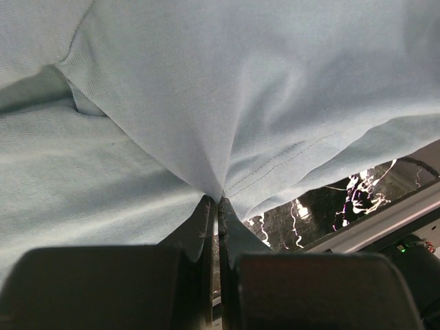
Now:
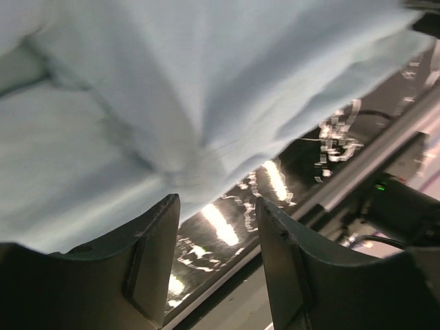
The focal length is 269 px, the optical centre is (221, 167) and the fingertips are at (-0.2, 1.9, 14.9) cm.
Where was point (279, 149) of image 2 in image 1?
[296, 195]
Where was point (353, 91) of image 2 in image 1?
[392, 150]
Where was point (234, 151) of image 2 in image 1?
[246, 192]
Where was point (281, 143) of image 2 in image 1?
[299, 190]
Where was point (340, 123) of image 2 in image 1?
[371, 177]
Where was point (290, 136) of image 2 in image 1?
[310, 186]
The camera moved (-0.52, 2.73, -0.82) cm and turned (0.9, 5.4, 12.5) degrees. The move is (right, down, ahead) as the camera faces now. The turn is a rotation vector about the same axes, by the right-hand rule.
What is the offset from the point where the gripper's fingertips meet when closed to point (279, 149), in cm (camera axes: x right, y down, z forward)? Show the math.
Same point in image 1: (296, 195)
Lens distortion: small
With the camera's turn undone = (296, 195) rotated by (-0.9, -5.4, -12.5) degrees = (274, 185)
Parallax in y = 185 − 149 = 36 px
Pixels from centre = 185 − 167 = 18 px
Depth = (focal length × move down − pixels from centre × move ahead) ÷ parallax = (269 × 2.73 − 18 × (-0.82)) ÷ 36 = (734.37 − (-14.76)) ÷ 36 = 749.13 ÷ 36 = 20.8 cm
Right of the camera = (x − centre x) × depth ÷ focal length = (279 − 221) × 20.8 ÷ 269 = 4.5 cm
Down from the camera = (y − centre y) × depth ÷ focal length = (149 − 167) × 20.8 ÷ 269 = -1.4 cm
From the fingertips = (right, down, depth) − fingertips = (4.5, -1.4, 20.8) − (-0.2, 1.9, 14.9) = (4.7, -3.3, 5.9) cm
Would the fingertips close on that exact spot? no
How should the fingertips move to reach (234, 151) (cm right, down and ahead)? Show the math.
Same point in image 1: (246, 192)
Lens distortion: small
With the camera's turn undone = (246, 192) rotated by (-0.9, -5.4, -12.5) degrees = (226, 193)
Parallax in y = 193 − 151 = 42 px
Pixels from centre = 193 − 167 = 26 px
Depth = (focal length × move down − pixels from centre × move ahead) ÷ parallax = (269 × 2.73 − 26 × (-0.82)) ÷ 42 = (734.37 − (-21.32)) ÷ 42 = 755.69 ÷ 42 = 18.0 cm
Right of the camera = (x − centre x) × depth ÷ focal length = (234 − 221) × 18.0 ÷ 269 = 0.9 cm
Down from the camera = (y − centre y) × depth ÷ focal length = (151 − 167) × 18.0 ÷ 269 = -1.1 cm
From the fingertips = (right, down, depth) − fingertips = (0.9, -1.1, 18.0) − (-0.2, 1.9, 14.9) = (1.1, -3.0, 3.1) cm
Would the fingertips close on that exact spot? no
